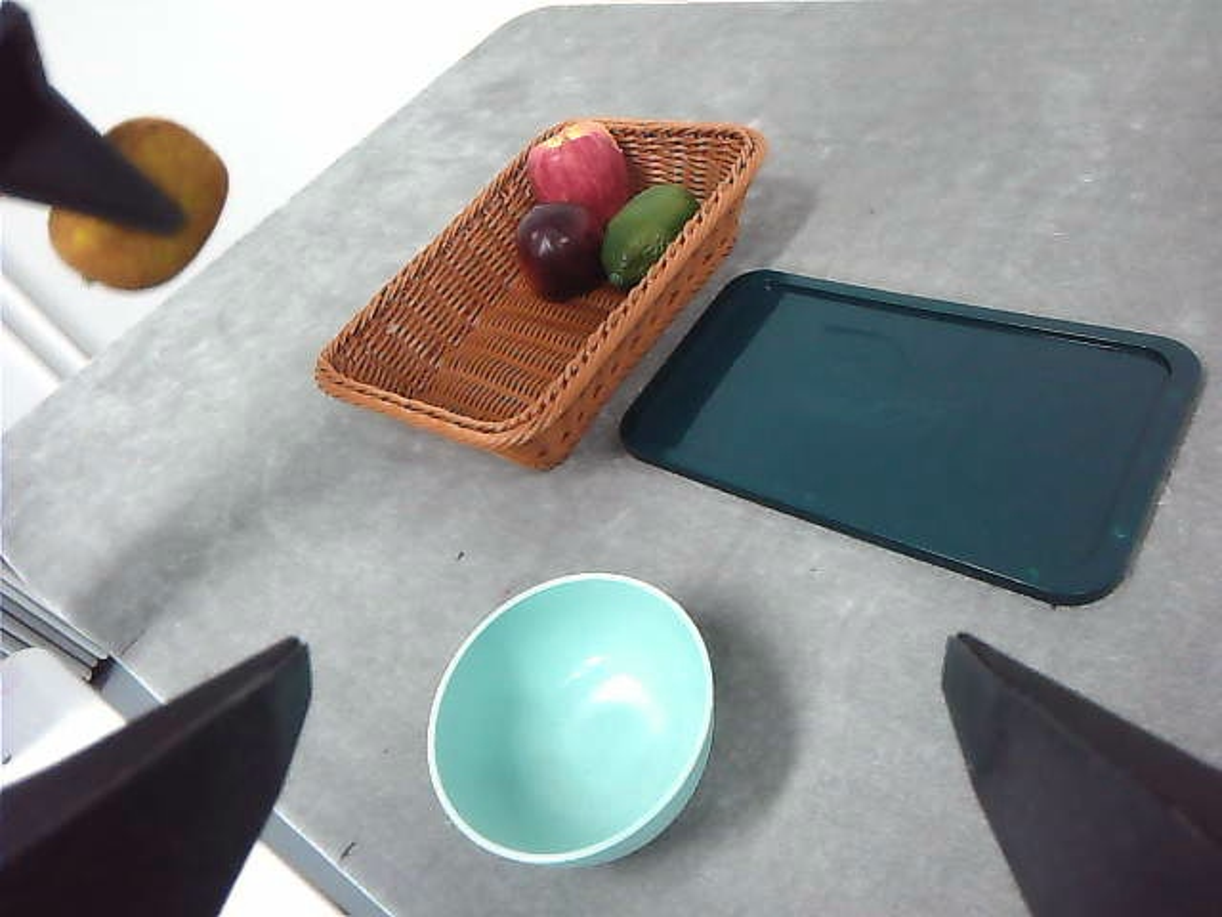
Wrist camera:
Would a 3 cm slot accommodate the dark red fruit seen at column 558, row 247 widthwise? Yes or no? No.
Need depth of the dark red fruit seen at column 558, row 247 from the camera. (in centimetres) Around 55.2 cm.
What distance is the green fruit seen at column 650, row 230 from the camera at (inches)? Around 21.0 in.
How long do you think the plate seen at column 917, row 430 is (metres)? Around 0.269 m.
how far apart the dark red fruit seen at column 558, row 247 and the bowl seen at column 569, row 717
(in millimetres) Around 301 mm.
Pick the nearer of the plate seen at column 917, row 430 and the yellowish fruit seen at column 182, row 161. The yellowish fruit.
